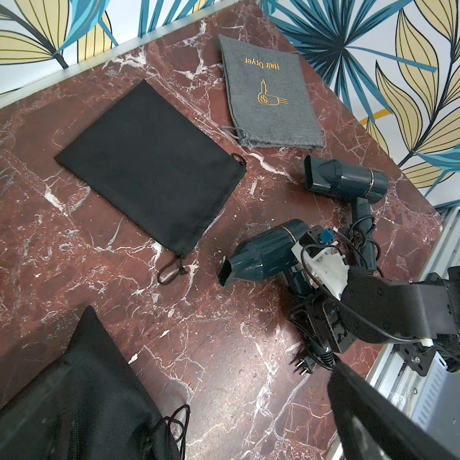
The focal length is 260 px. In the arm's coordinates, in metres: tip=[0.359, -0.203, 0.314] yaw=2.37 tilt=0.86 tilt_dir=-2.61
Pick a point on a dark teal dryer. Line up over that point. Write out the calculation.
Dark teal dryer: at (260, 255)
Where the gripper would land: (141, 341)
Offset right in the picture: about 0.158 m
Offset up in the picture: about 0.110 m
Picture right, in the arm's axes = (cos(yaw), sin(yaw)) = (cos(2.37), sin(2.37)) = (-0.717, 0.697)
Picture up, in the arm's axes = (-sin(yaw), cos(yaw)) = (-0.697, -0.717)
Move = offset right * picture right + offset up * picture up = 0.158 * (-0.717, 0.697) + 0.110 * (-0.697, -0.717) = (-0.190, 0.031) m
New position = tip + move = (0.359, -0.203) + (-0.190, 0.031) = (0.169, -0.172) m
Length of the move = sqrt((-0.190)^2 + 0.031^2) = 0.193 m
Lined up to begin with (within 0.02 m)? 0.193 >= 0.02, so no
